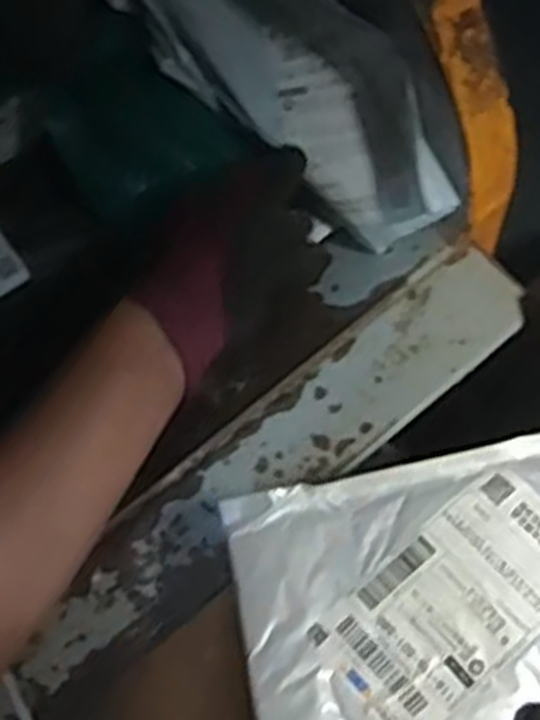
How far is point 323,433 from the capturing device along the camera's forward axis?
0.592 metres

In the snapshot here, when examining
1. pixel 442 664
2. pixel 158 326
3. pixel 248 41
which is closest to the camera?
pixel 442 664

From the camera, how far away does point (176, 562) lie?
1.861 ft

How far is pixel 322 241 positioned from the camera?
0.668 m

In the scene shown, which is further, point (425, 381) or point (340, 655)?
point (425, 381)

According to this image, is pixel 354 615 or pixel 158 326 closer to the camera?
pixel 354 615

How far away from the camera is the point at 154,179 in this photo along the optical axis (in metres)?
0.663

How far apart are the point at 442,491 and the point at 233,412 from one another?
0.158 meters

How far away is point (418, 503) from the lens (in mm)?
489

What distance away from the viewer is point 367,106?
2.030 feet

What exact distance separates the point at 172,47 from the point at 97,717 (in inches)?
33.50

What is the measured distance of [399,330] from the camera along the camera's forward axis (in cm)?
61.3

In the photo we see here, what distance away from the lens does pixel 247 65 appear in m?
0.641

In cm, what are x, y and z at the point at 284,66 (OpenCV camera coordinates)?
(1.0, -17.3, 63.5)

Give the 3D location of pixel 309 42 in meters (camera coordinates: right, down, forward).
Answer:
(0.025, -0.185, 0.626)

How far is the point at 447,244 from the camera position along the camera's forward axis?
0.633 metres

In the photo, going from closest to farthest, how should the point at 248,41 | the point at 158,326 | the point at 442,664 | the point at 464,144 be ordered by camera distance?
the point at 442,664 < the point at 158,326 < the point at 464,144 < the point at 248,41

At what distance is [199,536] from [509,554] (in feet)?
0.604

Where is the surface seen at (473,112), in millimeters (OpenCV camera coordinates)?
(111, -134, 564)

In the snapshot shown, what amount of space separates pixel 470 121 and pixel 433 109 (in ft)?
0.070

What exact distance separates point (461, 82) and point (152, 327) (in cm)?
20.9

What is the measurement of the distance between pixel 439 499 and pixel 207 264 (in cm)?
17.1

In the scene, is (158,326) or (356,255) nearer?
(158,326)
